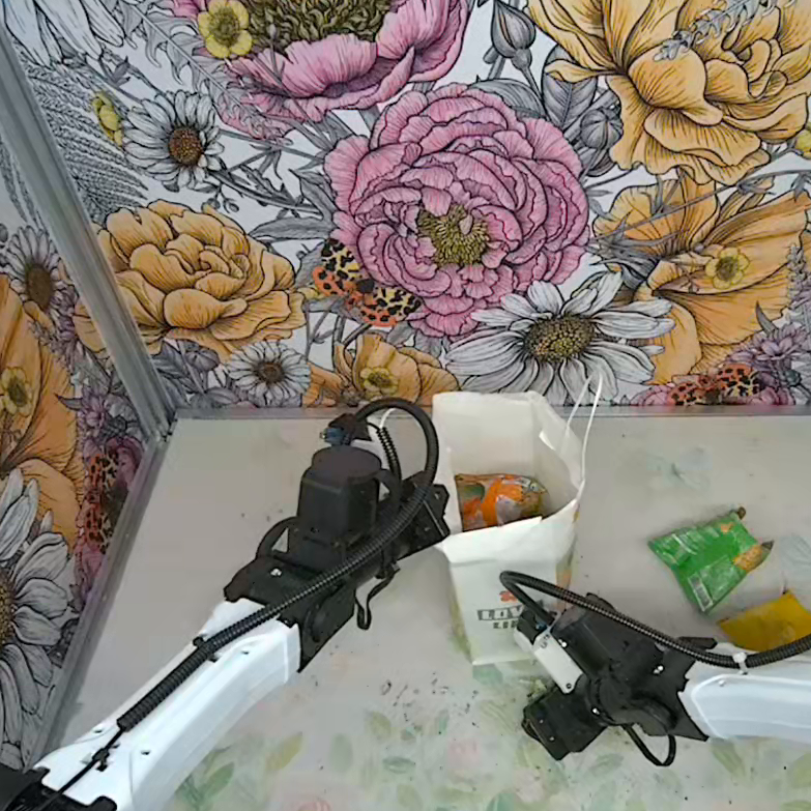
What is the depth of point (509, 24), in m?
0.853
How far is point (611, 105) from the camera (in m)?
0.915
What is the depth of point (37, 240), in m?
0.965
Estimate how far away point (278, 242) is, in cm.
104.9
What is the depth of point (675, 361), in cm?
120.0
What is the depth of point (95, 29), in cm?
84.8
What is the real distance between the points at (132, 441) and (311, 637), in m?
0.759
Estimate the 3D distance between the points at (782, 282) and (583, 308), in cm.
27.6
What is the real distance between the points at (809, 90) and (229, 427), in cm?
94.1
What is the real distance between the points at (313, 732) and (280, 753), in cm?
4.2
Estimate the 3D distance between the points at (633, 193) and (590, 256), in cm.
10.4
